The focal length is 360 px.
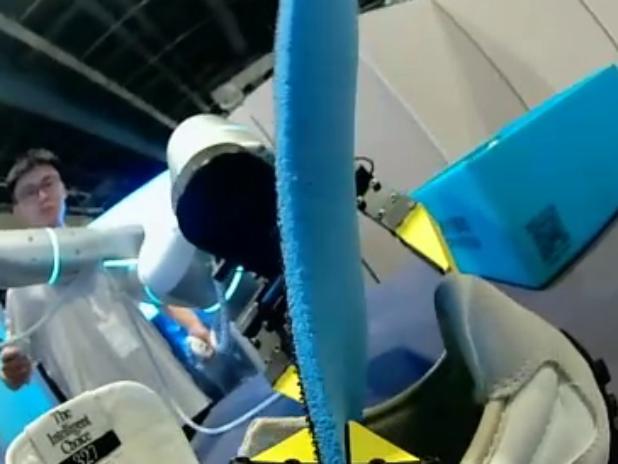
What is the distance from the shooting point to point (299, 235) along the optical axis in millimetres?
88

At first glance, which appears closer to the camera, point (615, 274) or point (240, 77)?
point (615, 274)

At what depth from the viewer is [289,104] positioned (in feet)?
0.29

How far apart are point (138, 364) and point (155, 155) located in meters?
6.58

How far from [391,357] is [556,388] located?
1.116 ft

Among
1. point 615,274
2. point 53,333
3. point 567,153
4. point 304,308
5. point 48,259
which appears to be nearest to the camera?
point 304,308

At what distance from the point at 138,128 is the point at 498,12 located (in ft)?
20.61

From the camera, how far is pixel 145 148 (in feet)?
21.28

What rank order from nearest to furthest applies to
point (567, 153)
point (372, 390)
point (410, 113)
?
point (567, 153), point (372, 390), point (410, 113)

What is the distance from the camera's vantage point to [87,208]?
20.341 ft

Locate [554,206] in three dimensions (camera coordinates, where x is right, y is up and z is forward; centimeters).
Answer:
(23.4, 3.5, 28.8)

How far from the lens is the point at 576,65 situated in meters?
1.51

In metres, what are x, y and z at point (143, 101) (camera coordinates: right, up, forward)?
(-3.008, 2.484, 5.760)

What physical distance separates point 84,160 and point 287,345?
7.16 m

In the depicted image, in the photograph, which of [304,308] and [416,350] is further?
[416,350]

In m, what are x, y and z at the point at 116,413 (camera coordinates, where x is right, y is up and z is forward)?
(-0.085, -0.073, 0.123)

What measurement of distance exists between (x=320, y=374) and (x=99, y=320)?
984mm

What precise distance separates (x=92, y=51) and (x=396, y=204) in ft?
18.57

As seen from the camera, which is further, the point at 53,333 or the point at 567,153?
the point at 53,333

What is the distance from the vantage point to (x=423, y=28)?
1.83 meters

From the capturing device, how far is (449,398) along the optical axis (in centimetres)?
12.1

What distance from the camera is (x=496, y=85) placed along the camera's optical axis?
1823mm

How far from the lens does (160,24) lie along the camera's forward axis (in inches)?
177.14
